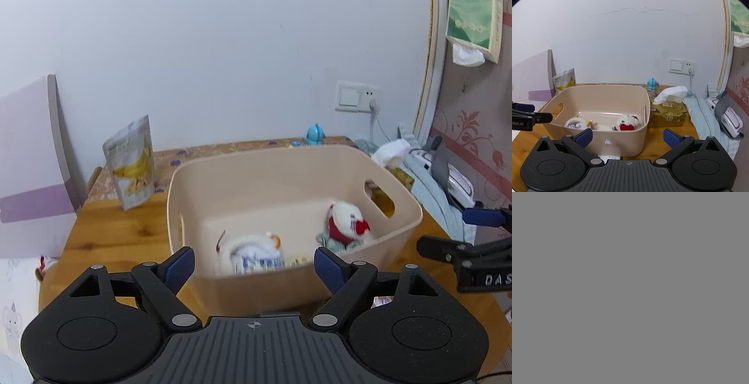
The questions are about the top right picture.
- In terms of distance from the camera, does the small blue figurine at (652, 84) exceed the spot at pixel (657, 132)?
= Yes
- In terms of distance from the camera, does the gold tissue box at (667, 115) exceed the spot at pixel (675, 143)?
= Yes
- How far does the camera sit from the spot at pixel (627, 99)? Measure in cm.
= 37.8
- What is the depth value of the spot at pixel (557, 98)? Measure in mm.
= 319
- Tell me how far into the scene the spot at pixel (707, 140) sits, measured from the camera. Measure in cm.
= 7.3
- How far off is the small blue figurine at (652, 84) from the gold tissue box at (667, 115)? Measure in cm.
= 26.9
